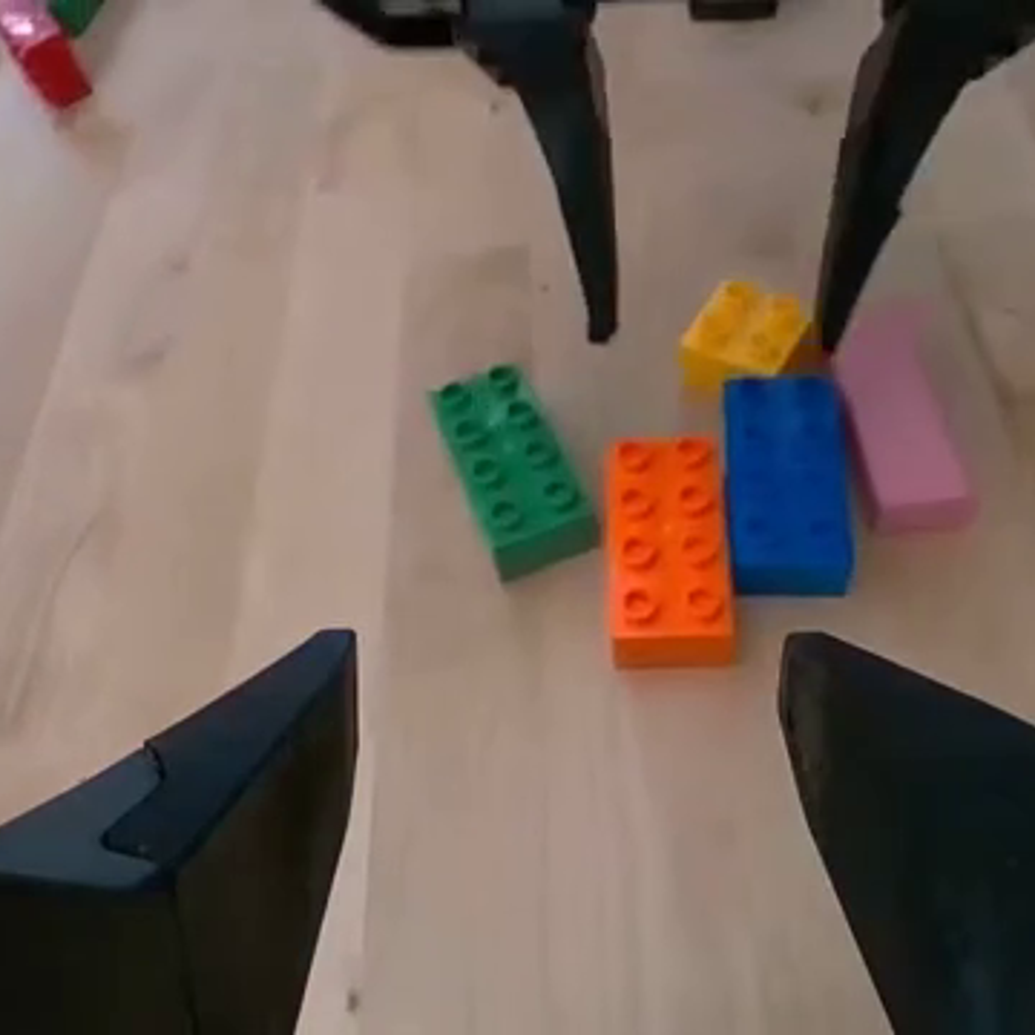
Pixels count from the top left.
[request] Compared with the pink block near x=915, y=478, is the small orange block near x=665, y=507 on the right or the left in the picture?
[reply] Left
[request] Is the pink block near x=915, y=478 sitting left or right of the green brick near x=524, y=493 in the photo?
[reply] Right
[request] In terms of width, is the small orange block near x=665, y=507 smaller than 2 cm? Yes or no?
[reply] No
